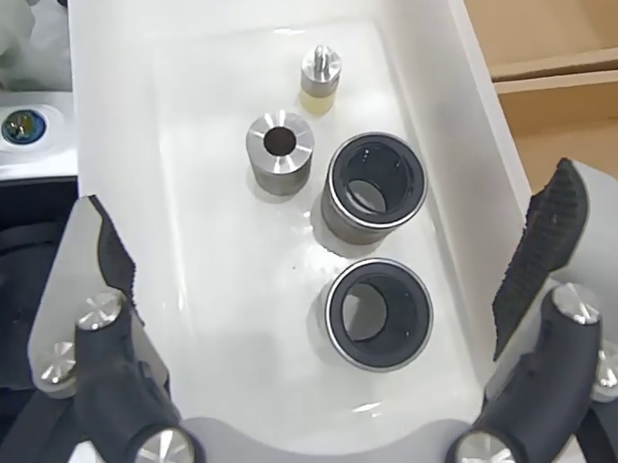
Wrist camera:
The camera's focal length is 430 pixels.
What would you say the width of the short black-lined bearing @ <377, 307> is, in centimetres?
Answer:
Maybe 5.2 cm.
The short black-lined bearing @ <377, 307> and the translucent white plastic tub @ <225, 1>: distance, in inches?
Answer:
Just about 8.6 in.
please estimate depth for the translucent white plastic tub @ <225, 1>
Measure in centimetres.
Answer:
Looks like 28.6 cm.
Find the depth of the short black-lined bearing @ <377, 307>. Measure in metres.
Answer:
Estimated at 0.232 m.
